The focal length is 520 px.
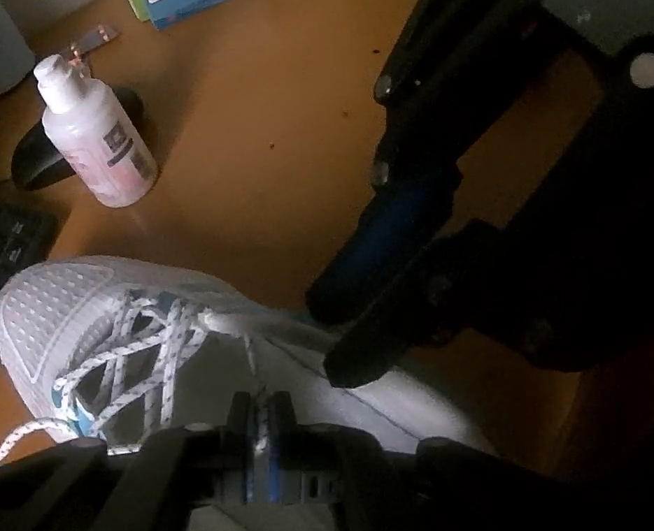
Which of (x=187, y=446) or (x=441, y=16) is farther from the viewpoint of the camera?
(x=441, y=16)

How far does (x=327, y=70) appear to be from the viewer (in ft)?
1.136

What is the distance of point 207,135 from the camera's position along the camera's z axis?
0.331 meters

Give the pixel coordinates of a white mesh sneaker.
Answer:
(91,315)

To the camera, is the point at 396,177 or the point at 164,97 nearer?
the point at 396,177

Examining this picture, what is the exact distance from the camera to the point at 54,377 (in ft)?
0.610

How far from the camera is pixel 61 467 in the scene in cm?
8.1

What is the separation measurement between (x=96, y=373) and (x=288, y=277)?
12.2 cm

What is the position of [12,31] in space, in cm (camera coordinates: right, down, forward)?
(-27.5, -21.8, 37.6)

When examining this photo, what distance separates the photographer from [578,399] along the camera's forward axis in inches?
8.62

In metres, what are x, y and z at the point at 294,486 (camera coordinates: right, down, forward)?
(-0.006, 0.048, 0.106)

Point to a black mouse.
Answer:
(49, 160)

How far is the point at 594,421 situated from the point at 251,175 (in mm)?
232

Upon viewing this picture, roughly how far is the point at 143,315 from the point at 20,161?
223 mm

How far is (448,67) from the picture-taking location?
0.118m

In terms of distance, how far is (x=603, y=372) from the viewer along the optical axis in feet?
0.730

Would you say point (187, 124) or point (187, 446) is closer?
point (187, 446)

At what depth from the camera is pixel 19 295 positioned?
0.721 feet

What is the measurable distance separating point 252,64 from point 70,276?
21.8cm
